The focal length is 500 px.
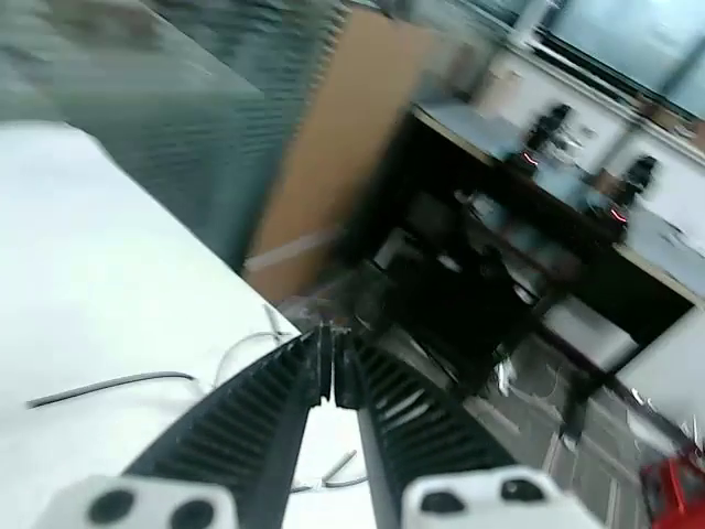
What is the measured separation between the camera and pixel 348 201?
1507 mm

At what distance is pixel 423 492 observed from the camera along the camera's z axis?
0.255 feet

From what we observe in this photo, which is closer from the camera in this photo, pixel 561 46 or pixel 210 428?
pixel 210 428

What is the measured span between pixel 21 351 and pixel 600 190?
1.506m

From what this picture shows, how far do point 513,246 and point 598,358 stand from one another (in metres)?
0.879

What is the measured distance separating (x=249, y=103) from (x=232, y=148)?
10.1cm

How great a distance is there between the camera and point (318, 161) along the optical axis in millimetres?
1242

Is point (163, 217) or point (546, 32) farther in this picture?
point (546, 32)

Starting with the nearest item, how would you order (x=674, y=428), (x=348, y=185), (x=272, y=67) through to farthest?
(x=272, y=67) < (x=348, y=185) < (x=674, y=428)

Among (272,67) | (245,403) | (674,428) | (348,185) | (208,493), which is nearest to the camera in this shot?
(208,493)

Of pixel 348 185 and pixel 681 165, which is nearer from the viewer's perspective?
pixel 348 185

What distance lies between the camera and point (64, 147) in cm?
58.8

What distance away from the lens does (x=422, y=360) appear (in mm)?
1651

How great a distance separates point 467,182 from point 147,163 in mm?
1008

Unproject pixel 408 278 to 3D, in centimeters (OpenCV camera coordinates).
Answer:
(14.3, 4.3, 161.9)

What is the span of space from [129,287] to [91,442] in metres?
0.161

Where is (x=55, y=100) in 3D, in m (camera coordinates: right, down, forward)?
(-0.419, -0.223, 0.675)

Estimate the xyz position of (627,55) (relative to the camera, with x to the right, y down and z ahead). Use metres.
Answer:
(0.909, -0.724, 1.724)

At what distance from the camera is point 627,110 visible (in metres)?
1.750

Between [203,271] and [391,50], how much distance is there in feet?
2.722

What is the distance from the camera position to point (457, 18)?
4.410ft

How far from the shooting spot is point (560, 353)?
79.01 inches

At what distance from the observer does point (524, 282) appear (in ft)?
4.734
